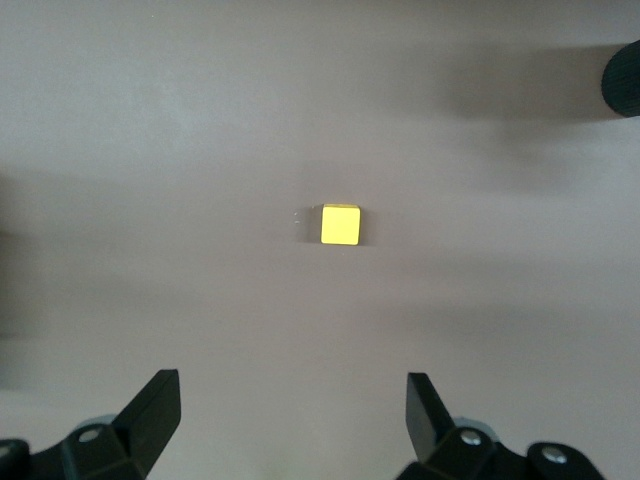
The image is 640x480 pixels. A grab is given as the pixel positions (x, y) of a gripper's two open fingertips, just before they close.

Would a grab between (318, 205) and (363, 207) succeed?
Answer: Yes

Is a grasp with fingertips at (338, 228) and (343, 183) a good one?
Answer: No

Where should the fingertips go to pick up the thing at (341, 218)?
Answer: [[316, 222], [364, 223]]

